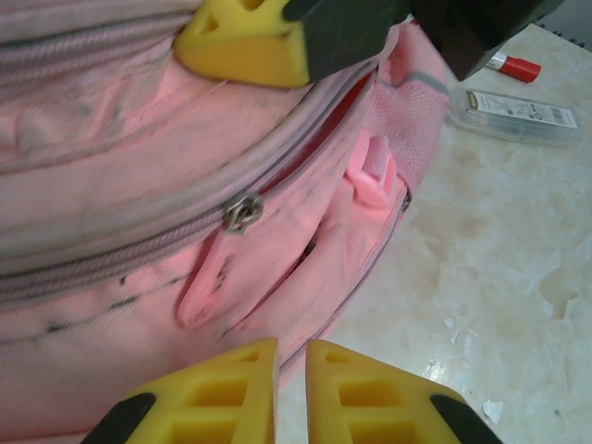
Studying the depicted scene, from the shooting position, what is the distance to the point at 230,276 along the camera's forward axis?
112mm

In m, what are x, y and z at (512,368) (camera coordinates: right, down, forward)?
(0.149, 0.096, 0.240)

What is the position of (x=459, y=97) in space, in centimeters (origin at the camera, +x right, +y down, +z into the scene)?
(15.7, -11.8, 33.4)

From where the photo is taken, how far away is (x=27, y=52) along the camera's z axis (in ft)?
0.245

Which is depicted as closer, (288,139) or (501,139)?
(288,139)

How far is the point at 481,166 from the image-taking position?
32.0cm

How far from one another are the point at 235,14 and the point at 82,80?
1.56 inches

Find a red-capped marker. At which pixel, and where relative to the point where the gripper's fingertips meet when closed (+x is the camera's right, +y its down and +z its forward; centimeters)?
(513, 65), offset (23.3, -20.1, 28.1)

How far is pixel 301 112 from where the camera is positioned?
11.5 cm

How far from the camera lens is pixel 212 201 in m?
0.097

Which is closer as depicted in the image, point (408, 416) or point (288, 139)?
point (408, 416)

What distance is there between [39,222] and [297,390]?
174 millimetres

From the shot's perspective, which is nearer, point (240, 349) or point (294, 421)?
point (240, 349)

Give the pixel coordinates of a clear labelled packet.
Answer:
[513, 109]

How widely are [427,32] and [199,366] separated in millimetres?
128

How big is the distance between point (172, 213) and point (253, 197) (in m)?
0.023

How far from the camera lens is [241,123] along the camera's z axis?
10.7cm

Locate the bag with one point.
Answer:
[112, 305]

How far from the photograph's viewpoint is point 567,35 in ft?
1.641

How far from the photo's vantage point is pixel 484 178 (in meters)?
0.315
